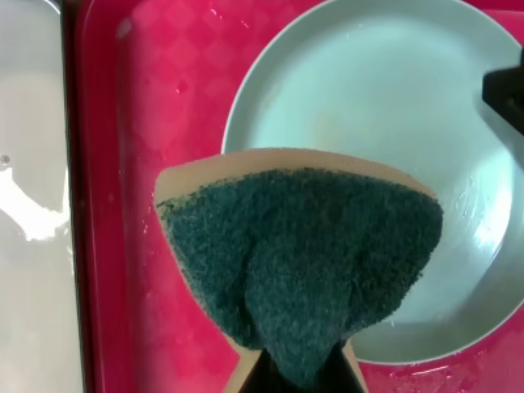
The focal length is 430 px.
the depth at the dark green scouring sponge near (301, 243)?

7.6 cm

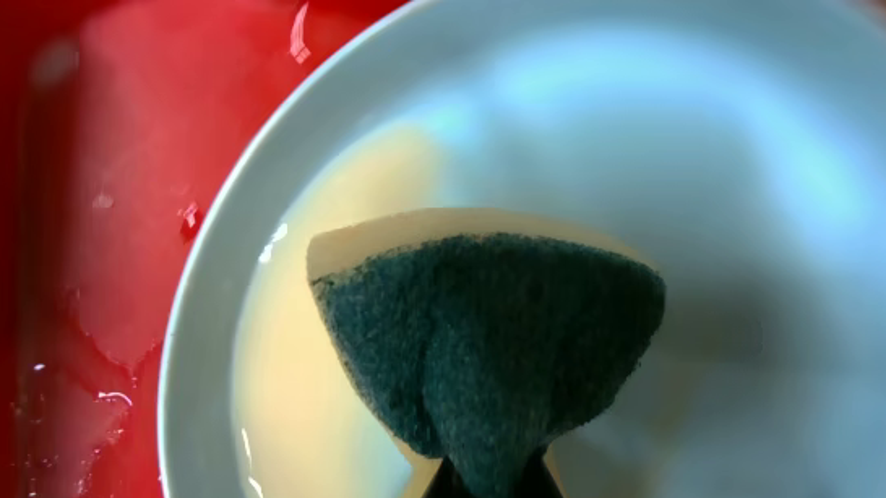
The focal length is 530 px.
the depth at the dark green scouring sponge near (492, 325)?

7.4 cm

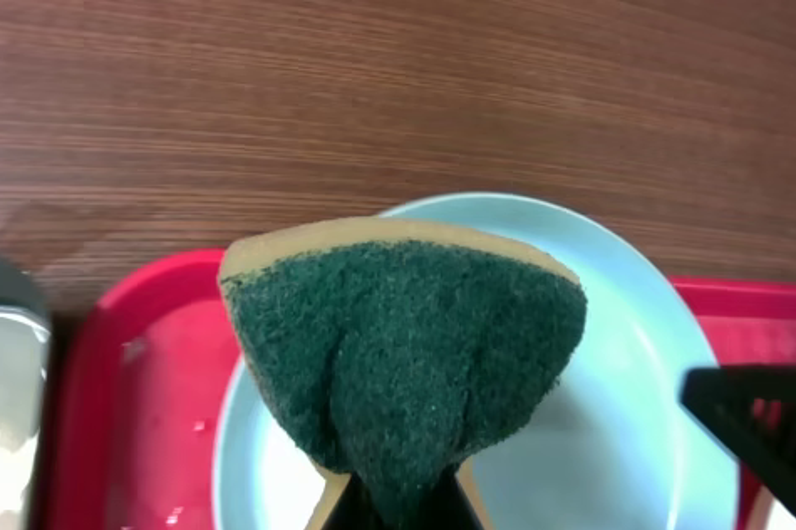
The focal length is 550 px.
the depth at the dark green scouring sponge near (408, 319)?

7.8 cm

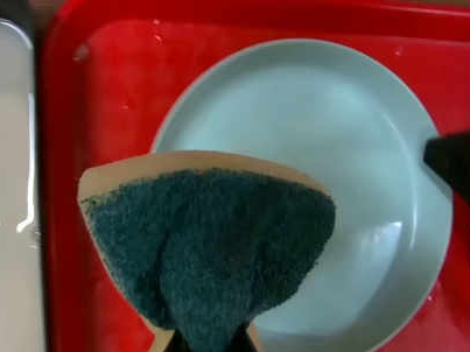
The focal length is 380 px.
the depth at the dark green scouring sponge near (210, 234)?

7.7 cm

